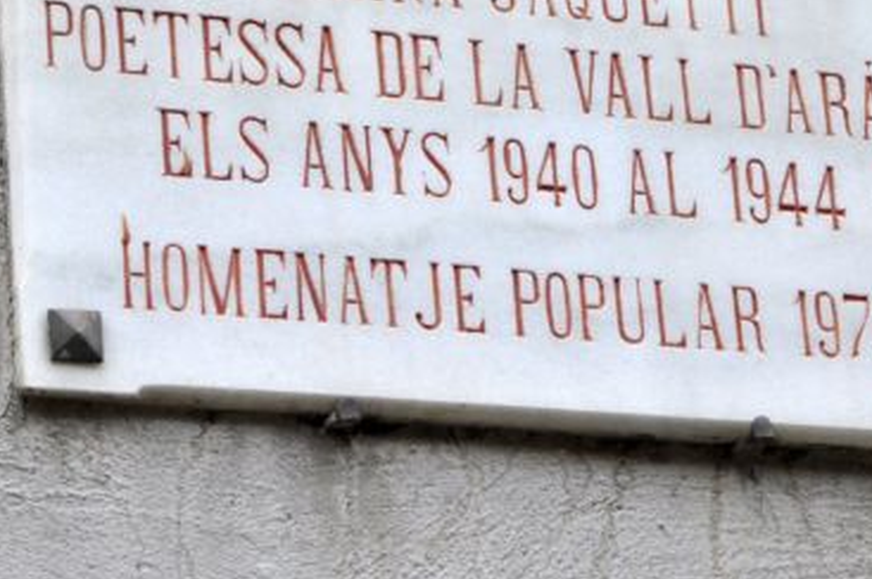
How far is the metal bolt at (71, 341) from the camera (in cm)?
278.3
